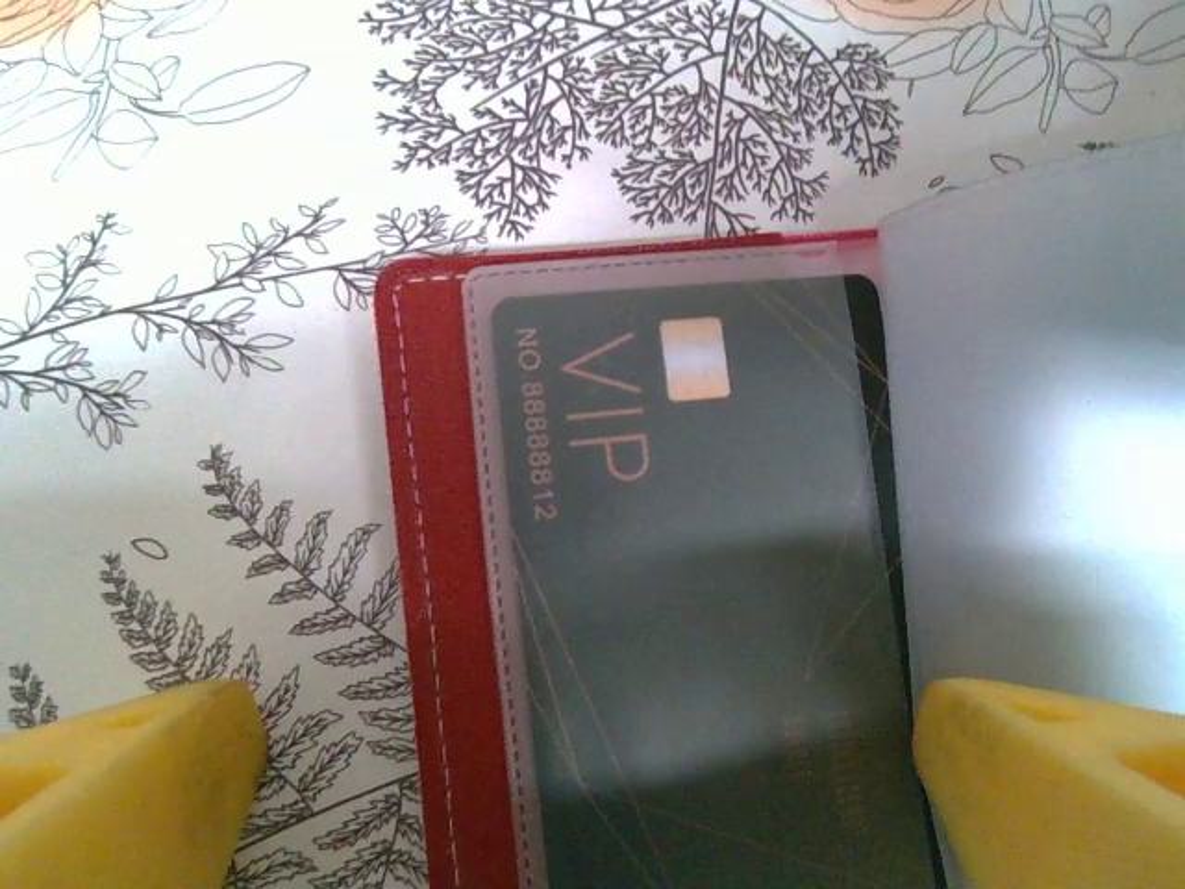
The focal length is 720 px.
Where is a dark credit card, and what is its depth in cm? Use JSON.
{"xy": [697, 430], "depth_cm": 9.7}
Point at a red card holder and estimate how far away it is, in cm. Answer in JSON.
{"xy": [471, 813], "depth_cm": 9.0}
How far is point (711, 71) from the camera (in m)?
0.114
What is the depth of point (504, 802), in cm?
8.9
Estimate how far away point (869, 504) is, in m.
0.098
